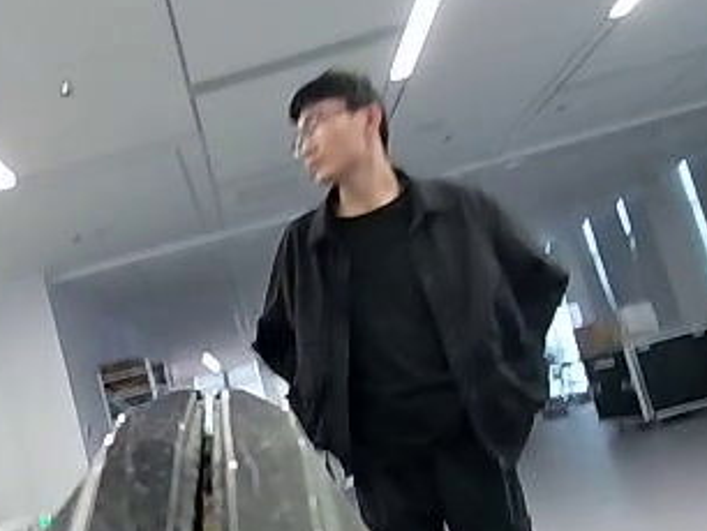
**Question:** What depth would a depth sensor at the camera report for the surface at x=227, y=428?
A) 0.9 centimeters B) 1.8 centimeters C) 7.9 centimeters D) 3.8 centimeters
**Answer:** C

**Question:** Is it the surface at x=273, y=292 or the surface at x=169, y=446 that's farther from the camera?
A) the surface at x=169, y=446 B) the surface at x=273, y=292
**Answer:** B

**Question:** What is the depth value of the surface at x=343, y=183?
A) 150.3 centimeters B) 250.8 centimeters
**Answer:** A

